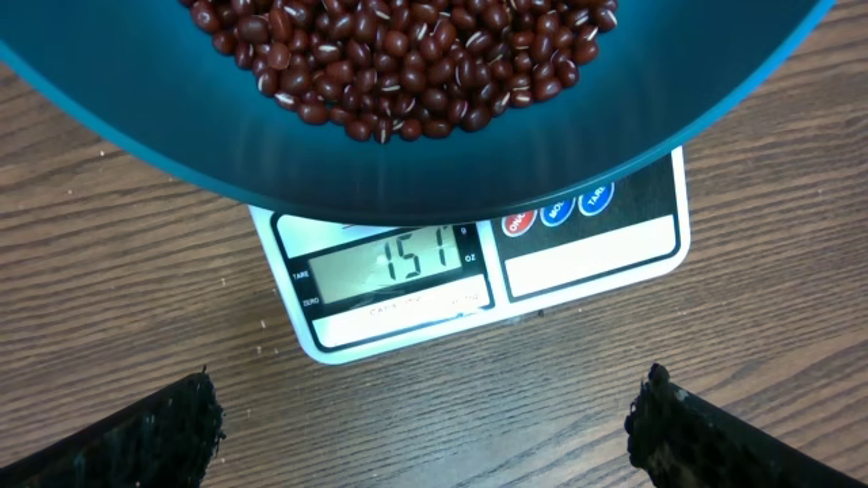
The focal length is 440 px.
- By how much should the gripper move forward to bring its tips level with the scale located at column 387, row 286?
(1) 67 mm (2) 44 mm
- 1
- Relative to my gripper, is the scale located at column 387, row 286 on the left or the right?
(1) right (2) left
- 2
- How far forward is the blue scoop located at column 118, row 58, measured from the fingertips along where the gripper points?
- 22 mm
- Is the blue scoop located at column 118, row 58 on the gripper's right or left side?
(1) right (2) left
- 2
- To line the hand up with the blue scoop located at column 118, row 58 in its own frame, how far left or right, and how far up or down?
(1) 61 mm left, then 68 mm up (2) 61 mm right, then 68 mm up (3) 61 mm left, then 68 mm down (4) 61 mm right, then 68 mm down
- 1
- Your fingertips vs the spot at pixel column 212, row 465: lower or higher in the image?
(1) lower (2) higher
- 2
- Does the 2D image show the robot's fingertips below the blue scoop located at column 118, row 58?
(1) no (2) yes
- 2
